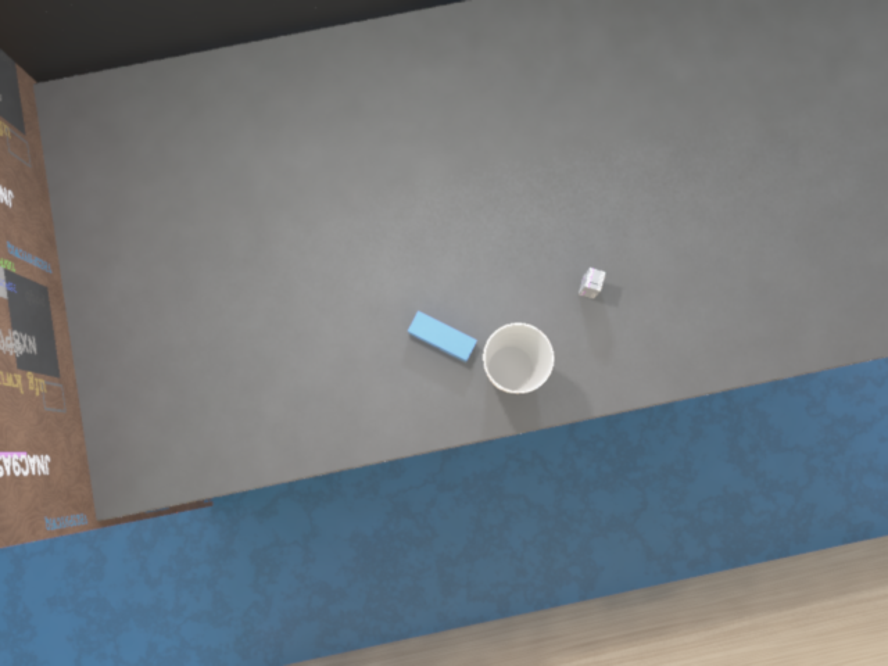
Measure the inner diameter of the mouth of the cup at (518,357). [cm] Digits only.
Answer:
8.7
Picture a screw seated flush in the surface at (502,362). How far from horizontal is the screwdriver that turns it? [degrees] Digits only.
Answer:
90
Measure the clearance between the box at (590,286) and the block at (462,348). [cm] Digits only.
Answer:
16.5
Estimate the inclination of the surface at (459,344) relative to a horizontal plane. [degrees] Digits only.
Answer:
0
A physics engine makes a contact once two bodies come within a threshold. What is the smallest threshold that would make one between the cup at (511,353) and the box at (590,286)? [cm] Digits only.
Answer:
10.8
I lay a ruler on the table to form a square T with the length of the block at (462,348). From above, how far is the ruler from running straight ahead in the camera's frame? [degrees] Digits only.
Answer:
27
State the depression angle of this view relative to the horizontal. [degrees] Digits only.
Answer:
82
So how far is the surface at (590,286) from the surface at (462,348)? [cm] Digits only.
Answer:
19.7
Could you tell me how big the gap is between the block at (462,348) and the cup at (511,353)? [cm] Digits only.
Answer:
2.5
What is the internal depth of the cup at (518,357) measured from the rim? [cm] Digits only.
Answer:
13.0
